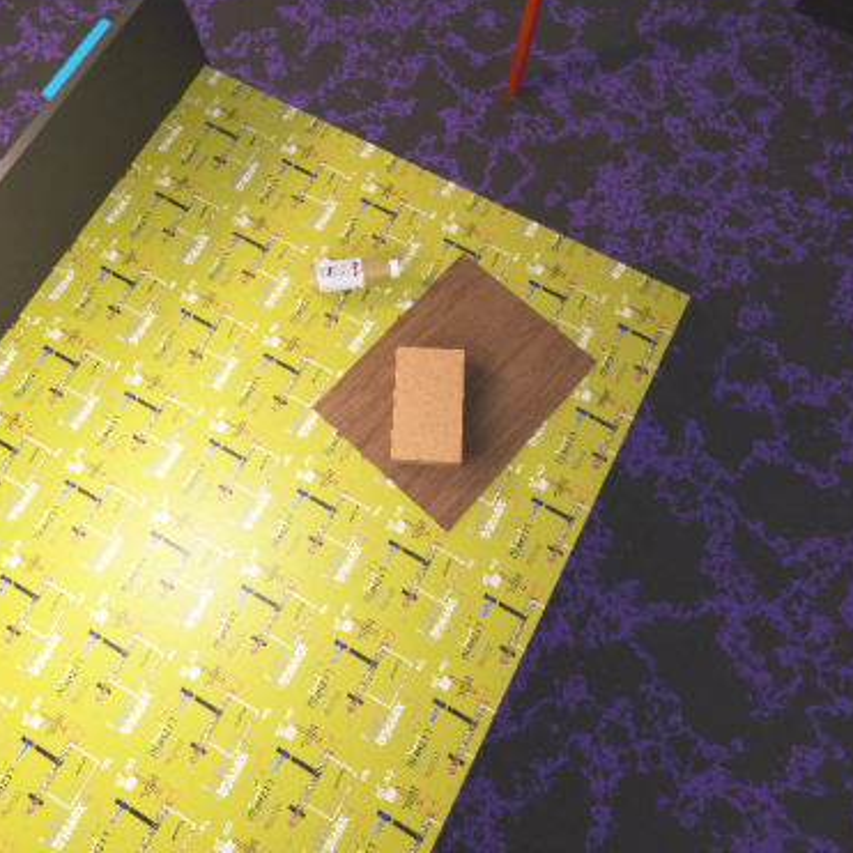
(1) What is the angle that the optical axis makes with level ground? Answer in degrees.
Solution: 79°.
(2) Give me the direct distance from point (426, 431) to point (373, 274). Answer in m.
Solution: 0.290 metres.
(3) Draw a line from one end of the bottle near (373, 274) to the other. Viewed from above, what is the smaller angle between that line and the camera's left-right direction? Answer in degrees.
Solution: 9°.
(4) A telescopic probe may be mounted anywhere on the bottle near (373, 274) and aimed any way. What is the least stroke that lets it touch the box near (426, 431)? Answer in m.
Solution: 0.128 metres.
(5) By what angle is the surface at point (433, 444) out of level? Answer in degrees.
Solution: 0°.
